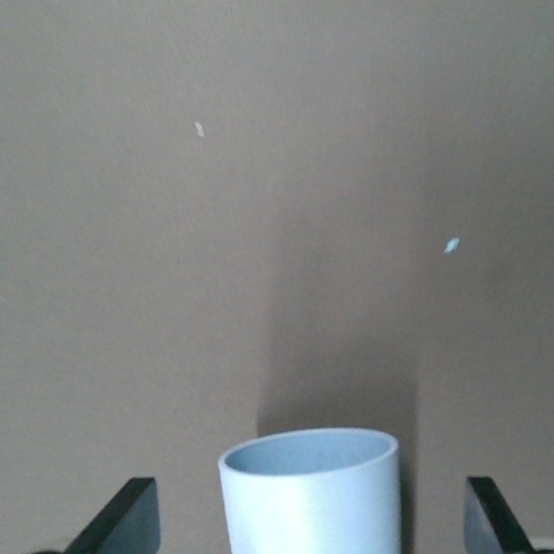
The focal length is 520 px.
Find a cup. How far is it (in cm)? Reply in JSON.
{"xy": [312, 495], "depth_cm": 20.3}
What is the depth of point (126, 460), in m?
0.26
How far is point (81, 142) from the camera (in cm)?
28.2
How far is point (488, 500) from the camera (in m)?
0.13
